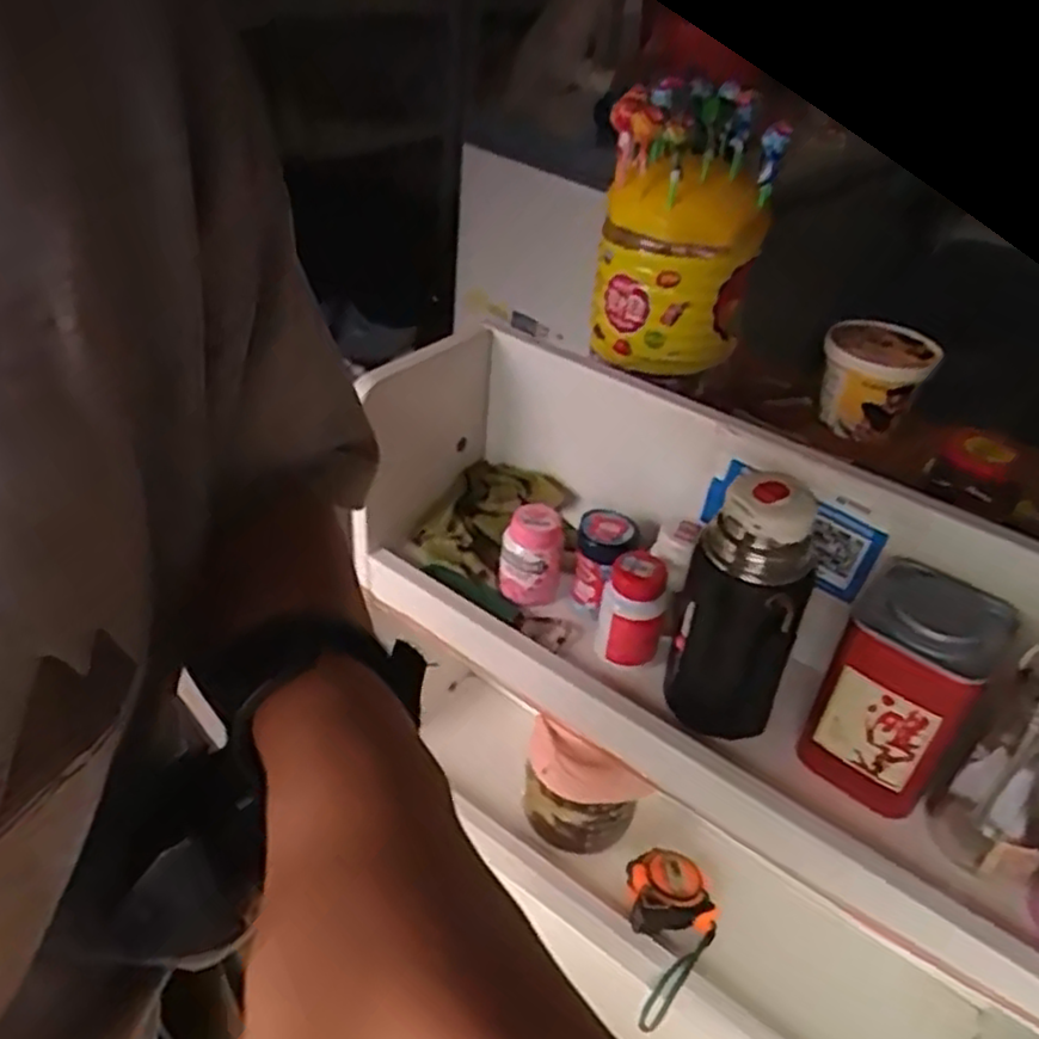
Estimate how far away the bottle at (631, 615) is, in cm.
64.5
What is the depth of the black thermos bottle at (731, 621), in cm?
56.1
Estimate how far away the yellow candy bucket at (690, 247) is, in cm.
70.5
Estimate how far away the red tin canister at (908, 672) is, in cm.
55.7
